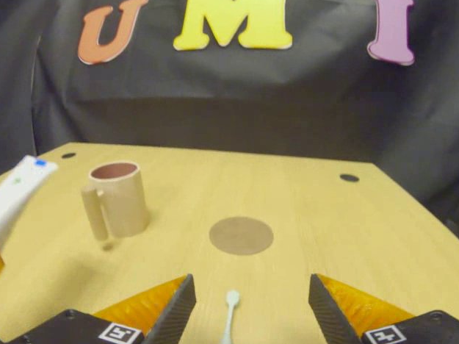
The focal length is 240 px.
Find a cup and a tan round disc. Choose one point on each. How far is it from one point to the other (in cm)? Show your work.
Cup: at (111, 192), depth ≈ 27.0 cm
Tan round disc: at (239, 235), depth ≈ 33.9 cm
Gap in the image plane ≈ 18.3 cm
Depth gap = 33.9 − 27.0 = 6.9 cm
Total distance = √(gap in the image plane² + depth gap²) = √(18.3² + 6.9²) = 19.6 cm
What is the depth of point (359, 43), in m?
0.514
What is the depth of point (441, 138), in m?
0.558
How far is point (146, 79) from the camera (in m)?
0.672
